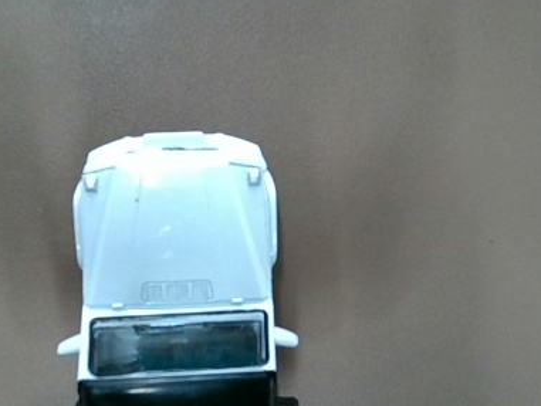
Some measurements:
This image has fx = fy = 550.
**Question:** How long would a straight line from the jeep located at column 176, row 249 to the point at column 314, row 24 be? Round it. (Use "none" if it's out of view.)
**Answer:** 7 centimetres.

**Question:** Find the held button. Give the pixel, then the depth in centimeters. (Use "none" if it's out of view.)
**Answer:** none

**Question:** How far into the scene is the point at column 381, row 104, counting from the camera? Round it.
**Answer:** 16 centimetres.

